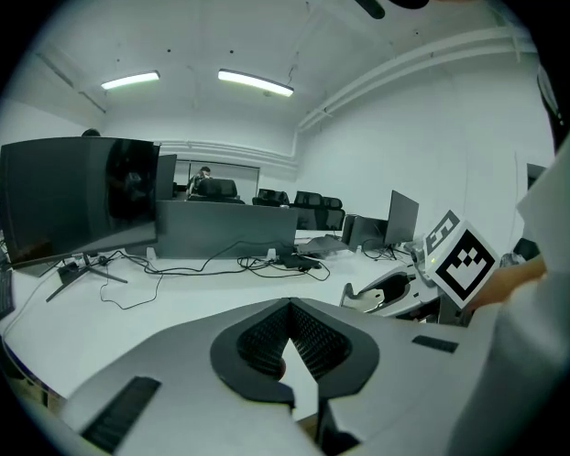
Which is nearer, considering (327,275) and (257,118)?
(327,275)

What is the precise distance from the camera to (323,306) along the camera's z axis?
90 millimetres

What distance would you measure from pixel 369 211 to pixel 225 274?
1949 mm

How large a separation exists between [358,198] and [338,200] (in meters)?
0.319

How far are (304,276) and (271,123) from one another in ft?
11.870

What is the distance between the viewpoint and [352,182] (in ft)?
6.666

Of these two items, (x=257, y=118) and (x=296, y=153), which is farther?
(x=296, y=153)

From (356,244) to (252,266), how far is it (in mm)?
698

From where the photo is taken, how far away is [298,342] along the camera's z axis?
0.087 metres

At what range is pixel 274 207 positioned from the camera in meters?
0.612

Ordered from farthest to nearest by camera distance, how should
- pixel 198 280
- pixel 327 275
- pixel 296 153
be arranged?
1. pixel 296 153
2. pixel 327 275
3. pixel 198 280

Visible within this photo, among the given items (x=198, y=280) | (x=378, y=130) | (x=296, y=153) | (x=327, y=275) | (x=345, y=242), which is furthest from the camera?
(x=296, y=153)

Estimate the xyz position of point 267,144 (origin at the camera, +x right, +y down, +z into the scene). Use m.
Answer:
(-0.431, -2.005, 2.996)

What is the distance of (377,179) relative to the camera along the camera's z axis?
163.5 centimetres

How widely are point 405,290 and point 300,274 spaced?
0.456m

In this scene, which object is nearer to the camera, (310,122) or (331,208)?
(331,208)

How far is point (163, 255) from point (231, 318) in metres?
0.647

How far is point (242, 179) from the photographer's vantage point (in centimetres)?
347.6

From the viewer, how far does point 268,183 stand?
3.631 m

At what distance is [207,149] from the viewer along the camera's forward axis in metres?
2.706

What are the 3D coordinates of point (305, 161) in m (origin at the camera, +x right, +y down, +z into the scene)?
(0.515, -1.680, 3.268)

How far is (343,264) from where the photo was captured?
0.703 metres

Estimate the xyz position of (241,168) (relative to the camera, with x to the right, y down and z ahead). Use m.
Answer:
(-1.150, -1.587, 3.400)
